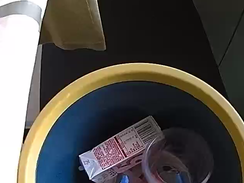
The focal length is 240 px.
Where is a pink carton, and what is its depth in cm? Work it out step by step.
Location: (122, 149)
Opposite edges: (86, 172), (160, 130)
Size in the image = √((160 − 86)² + (172 − 130)²) = 85 px
Real size ≈ 11.0 cm
Depth = focal length × real size / size in the image = 240 × 11.0 / 85 = 31.1 cm
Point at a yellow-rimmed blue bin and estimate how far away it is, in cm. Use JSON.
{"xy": [35, 163], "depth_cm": 21.5}
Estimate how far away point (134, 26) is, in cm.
101.4
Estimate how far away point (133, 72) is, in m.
0.236
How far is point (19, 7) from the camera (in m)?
0.214
